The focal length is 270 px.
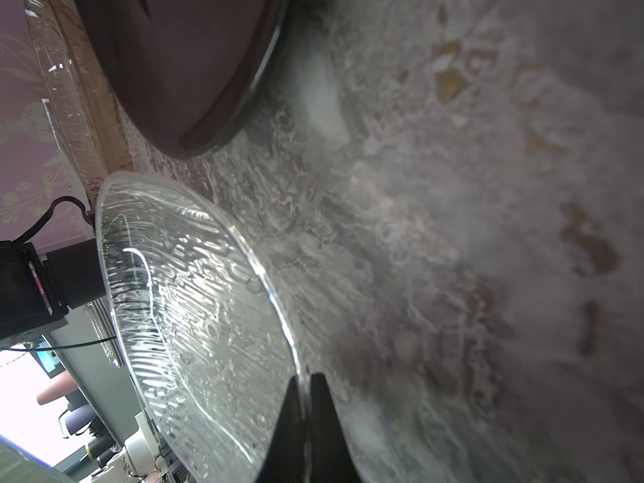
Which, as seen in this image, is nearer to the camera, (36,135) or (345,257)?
(345,257)

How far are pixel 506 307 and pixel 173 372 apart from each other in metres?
0.196

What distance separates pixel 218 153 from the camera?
0.355 ft

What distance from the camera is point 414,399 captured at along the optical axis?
8.3 cm

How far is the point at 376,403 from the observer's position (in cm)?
9.4

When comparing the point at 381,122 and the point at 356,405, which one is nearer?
the point at 381,122

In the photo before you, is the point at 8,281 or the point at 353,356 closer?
the point at 353,356

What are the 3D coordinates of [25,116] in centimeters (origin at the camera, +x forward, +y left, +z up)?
(39.4, 47.4, 18.6)

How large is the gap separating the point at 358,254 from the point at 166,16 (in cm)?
9.8

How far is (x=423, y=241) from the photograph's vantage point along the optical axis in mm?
64

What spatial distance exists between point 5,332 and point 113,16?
0.273 meters

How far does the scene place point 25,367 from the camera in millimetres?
895

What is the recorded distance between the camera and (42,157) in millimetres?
441

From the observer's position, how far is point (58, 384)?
91.6cm

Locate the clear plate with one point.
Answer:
(188, 300)

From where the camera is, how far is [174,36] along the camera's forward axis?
0.087 m

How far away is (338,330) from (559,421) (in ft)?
0.183

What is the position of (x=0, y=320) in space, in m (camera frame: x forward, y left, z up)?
(0.215, 0.279, -0.064)
